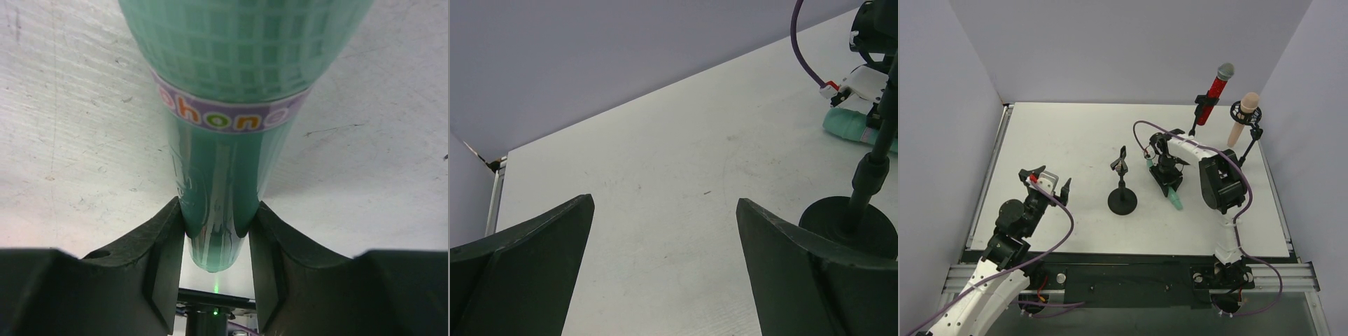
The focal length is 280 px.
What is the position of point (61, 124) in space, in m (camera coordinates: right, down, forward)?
(-0.064, -0.017, 0.109)

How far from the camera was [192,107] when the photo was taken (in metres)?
0.061

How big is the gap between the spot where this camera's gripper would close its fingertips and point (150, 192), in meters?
0.038

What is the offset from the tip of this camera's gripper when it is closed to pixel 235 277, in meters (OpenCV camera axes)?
(0.017, 0.106, 0.160)

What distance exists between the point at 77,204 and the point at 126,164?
0.198ft

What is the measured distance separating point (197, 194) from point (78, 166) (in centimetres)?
7.5

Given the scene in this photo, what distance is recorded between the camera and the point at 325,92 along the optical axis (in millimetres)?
94

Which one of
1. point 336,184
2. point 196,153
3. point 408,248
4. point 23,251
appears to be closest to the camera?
point 23,251

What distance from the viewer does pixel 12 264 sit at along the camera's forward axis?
0.032m

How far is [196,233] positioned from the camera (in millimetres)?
123

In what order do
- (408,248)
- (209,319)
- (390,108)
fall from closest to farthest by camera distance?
(390,108)
(408,248)
(209,319)

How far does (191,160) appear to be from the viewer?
7.8 cm

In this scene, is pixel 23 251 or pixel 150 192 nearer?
pixel 23 251

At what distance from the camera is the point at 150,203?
0.164 metres

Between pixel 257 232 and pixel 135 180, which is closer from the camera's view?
pixel 257 232

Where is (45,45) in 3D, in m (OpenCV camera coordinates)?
(-0.053, -0.036, 0.082)

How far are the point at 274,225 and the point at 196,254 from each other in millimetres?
62

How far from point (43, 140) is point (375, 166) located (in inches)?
5.92

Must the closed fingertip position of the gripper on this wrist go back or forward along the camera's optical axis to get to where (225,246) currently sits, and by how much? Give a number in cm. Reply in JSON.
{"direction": "back", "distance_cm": 2.2}

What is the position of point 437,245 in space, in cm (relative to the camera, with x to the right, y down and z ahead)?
(16.9, 6.1, 21.4)

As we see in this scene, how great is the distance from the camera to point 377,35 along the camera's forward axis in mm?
77

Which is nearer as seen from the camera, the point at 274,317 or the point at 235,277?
the point at 274,317

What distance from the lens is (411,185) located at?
0.142 metres

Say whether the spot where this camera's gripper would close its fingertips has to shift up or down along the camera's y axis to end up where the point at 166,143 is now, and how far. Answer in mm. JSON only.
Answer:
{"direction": "up", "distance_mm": 29}

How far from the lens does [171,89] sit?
0.060m

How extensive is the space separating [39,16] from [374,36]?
0.307 feet

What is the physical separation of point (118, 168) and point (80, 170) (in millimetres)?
20
